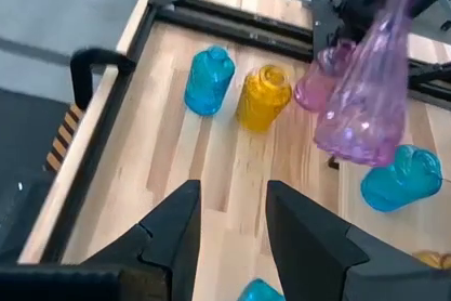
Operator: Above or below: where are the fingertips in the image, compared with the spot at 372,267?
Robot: above
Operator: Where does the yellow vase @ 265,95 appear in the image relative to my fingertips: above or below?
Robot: above
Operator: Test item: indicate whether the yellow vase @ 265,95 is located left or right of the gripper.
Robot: right
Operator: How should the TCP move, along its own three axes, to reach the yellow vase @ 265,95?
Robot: right: 71 millimetres, down: 61 millimetres and forward: 387 millimetres
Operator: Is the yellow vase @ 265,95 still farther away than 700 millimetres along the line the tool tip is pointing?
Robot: no
